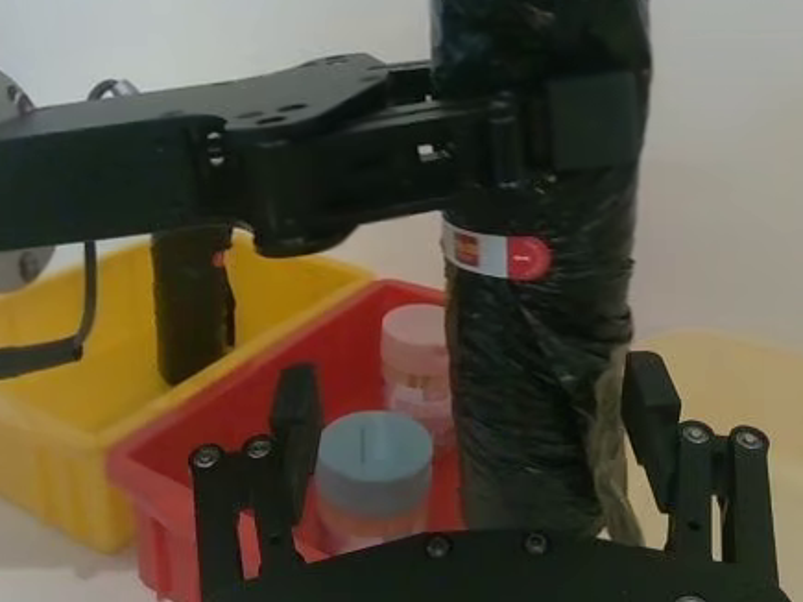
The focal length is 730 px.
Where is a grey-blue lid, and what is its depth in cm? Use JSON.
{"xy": [375, 453], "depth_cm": 30.5}
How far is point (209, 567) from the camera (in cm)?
12.5
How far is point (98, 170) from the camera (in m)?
0.15
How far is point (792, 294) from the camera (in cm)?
47.2
